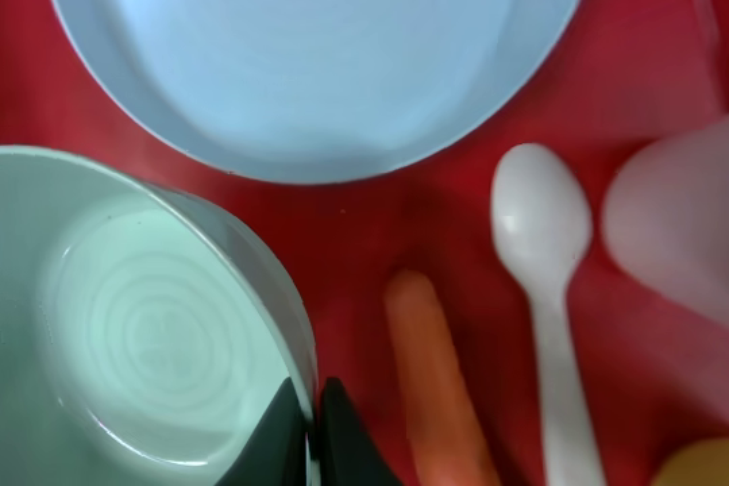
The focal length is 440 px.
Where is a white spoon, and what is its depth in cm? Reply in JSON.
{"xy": [542, 218], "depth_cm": 15.7}
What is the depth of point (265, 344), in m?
0.115
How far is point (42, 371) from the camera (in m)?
0.126
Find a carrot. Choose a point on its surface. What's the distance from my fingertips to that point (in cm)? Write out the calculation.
Where the fingertips would meet: pixel (312, 399), depth ≈ 9.5 cm
Carrot: pixel (443, 427), depth ≈ 15.4 cm
Forward = object depth − fingertip depth = 15.4 − 9.5 = 5.9 cm
Right of the fingertips ≈ 4.5 cm
Down from the fingertips ≈ 3.1 cm
Distance = √(forward² + right² + down²) = √(5.9² + 4.5² + 3.1²) = 8.0 cm
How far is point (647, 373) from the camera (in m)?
0.166
